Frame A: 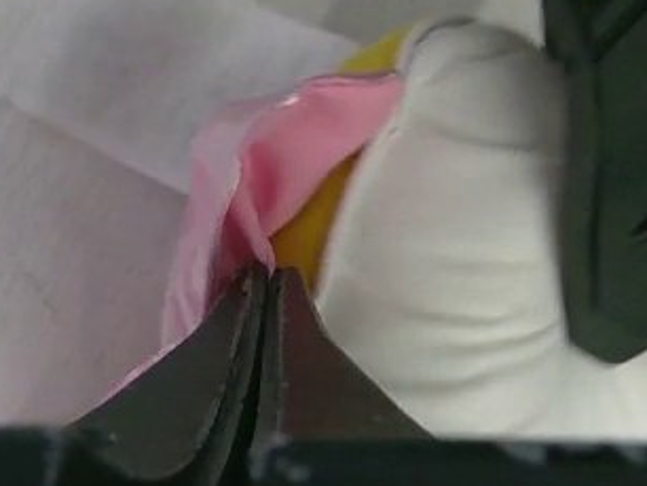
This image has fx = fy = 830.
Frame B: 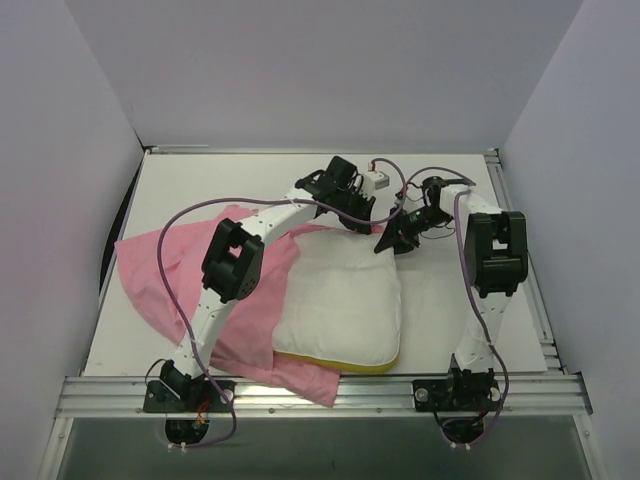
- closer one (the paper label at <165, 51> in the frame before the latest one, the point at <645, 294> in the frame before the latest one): The point at <645, 294> in the frame before the latest one
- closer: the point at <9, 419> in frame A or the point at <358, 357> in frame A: The point at <358, 357> in frame A
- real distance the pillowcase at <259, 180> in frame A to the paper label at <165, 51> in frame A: 6.9 cm
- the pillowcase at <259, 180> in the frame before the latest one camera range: 14.9 cm
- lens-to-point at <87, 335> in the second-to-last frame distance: 20.5 cm
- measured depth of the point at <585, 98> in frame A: 12.6 cm
